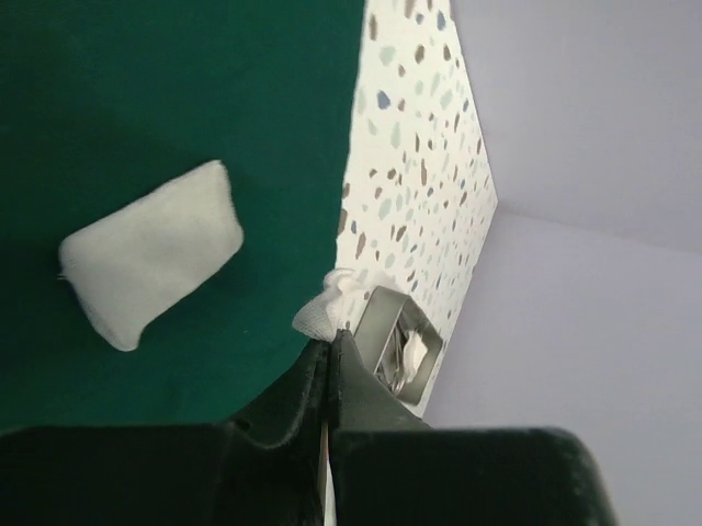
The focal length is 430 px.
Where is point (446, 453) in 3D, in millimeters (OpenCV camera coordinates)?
(7, 14, 32)

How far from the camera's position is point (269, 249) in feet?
0.727

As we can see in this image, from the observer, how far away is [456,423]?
70.7 centimetres

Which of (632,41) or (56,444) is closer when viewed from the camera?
(56,444)

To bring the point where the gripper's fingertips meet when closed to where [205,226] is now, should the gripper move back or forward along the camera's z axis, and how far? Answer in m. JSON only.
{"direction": "forward", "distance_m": 0.030}

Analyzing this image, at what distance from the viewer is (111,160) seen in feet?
0.452

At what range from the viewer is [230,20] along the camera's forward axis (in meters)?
0.160

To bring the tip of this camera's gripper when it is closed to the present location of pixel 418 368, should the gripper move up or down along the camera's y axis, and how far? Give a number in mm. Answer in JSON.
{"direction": "down", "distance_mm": 97}

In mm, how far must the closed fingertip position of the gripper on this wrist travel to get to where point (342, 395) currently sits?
59

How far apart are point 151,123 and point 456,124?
0.352 m

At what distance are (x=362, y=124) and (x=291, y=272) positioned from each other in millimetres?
108

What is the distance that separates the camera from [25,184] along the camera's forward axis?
119 millimetres

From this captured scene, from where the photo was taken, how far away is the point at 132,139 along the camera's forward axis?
0.142 meters

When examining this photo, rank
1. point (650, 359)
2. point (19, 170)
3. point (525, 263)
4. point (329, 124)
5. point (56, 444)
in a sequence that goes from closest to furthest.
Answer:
point (56, 444) < point (19, 170) < point (329, 124) < point (650, 359) < point (525, 263)

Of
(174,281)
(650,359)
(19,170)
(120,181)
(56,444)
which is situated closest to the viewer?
(56,444)

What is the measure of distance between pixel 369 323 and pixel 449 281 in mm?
260

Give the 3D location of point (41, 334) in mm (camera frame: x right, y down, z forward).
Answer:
(-101, 22, 135)

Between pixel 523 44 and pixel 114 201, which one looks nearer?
pixel 114 201

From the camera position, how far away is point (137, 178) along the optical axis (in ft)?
0.484

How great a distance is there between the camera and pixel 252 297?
8.71 inches

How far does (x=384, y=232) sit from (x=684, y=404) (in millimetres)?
552

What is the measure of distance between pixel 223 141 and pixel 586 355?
66.4 centimetres

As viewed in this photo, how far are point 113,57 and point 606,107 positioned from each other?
41.1 cm

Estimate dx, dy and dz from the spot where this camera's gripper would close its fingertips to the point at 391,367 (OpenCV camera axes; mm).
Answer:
(42, 79, 291)

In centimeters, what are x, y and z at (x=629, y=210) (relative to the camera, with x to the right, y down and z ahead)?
(36.7, -7.6, 57.4)

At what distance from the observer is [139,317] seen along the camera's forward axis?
6.36 inches

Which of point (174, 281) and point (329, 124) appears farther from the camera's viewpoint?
point (329, 124)
